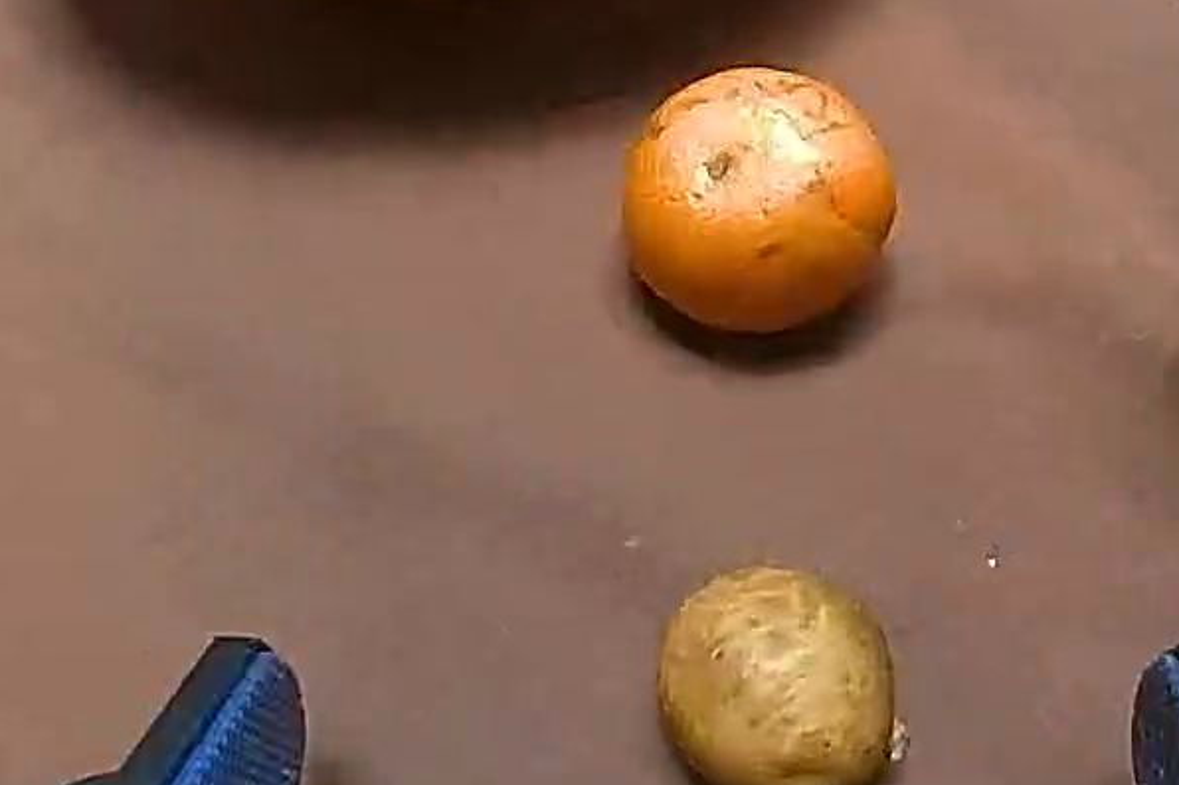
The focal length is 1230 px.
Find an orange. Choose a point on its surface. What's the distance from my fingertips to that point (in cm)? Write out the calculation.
Where the fingertips would meet: at (714, 657), depth ≈ 13.1 cm
Orange: at (756, 194), depth ≈ 15.5 cm
Forward = object depth - fingertip depth = 15.5 - 13.1 = 2.4 cm
Right of the fingertips ≈ 0.5 cm
Down from the fingertips ≈ -5.3 cm
Total distance = √(forward² + right² + down²) = √(2.4² + 0.5² + (-5.3)²) = 5.8 cm
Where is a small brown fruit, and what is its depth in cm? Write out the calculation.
Pixel: (778, 667)
Opposite edges: (662, 707), (893, 677)
Size in the image = √((893 - 662)² + (707 - 677)²) = 233 px
Actual size ≈ 2.4 cm
Distance = focal length × actual size / size in the image = 1230 × 2.4 / 233 = 12.7 cm
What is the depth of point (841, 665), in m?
0.12
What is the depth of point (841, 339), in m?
0.17
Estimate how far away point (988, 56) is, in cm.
21.5
